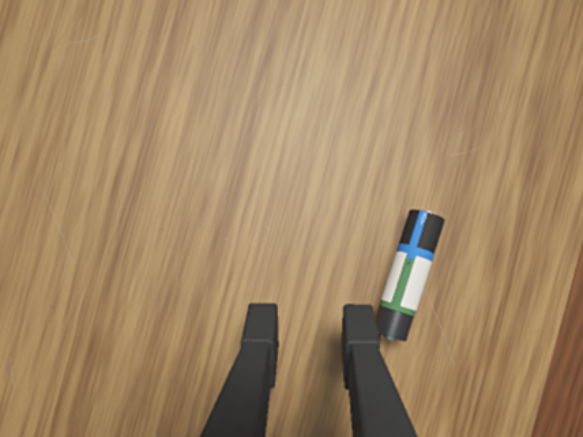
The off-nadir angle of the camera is 6 degrees.
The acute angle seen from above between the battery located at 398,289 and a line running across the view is 72 degrees.
